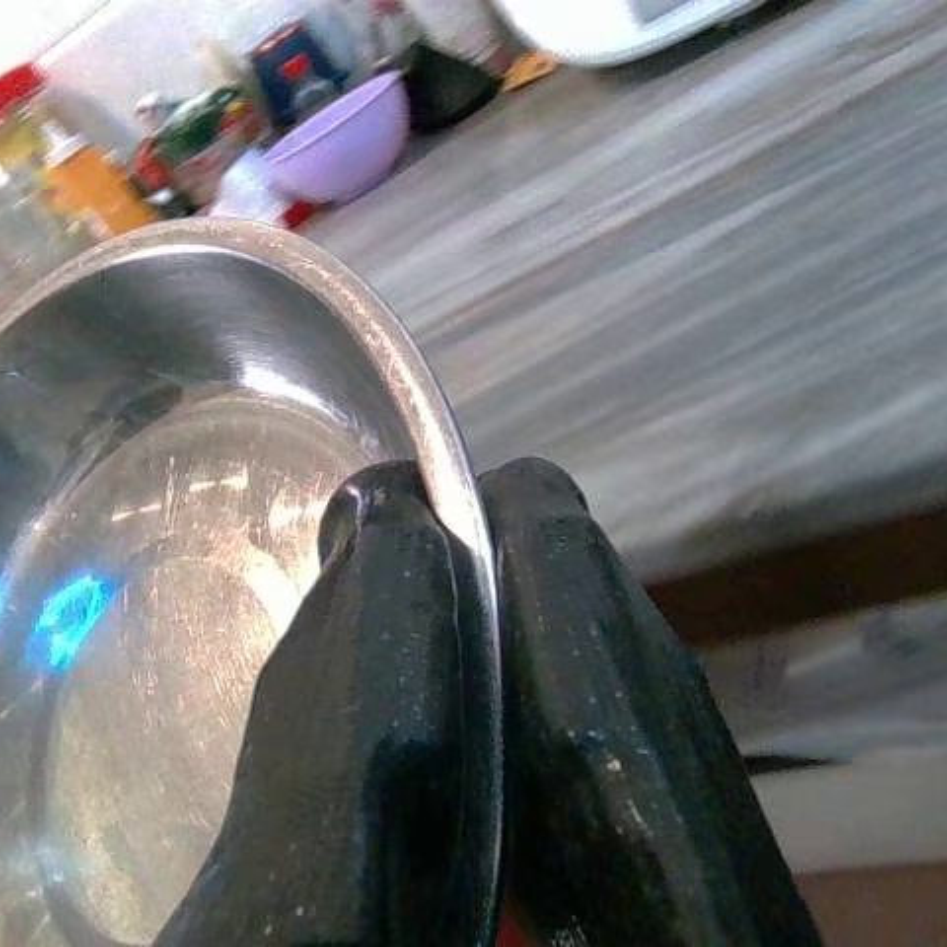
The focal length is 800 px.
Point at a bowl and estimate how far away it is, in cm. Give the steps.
Pixel: (346, 146)
Edge pixels: (283, 190), (408, 107)
Size in the image = sqrt((408 - 283)**2 + (190 - 107)**2) = 150 px
True size ~ 13.3 cm
Depth = focal length * true size / size in the image = 800 * 13.3 / 150 = 70.9 cm
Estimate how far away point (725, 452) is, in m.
0.219
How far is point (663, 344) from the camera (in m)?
0.278
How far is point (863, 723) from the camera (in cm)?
62.5
